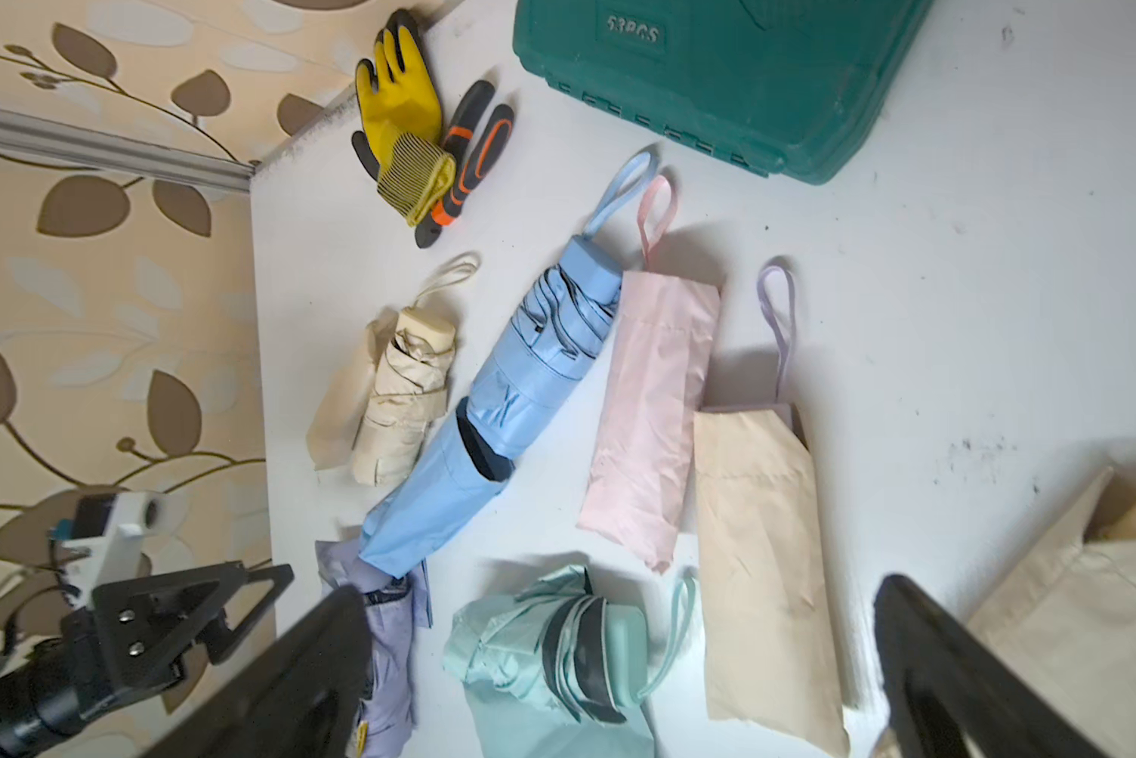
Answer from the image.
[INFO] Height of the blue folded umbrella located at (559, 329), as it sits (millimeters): 51
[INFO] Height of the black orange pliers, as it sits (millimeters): 23
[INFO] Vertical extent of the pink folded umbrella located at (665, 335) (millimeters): 43
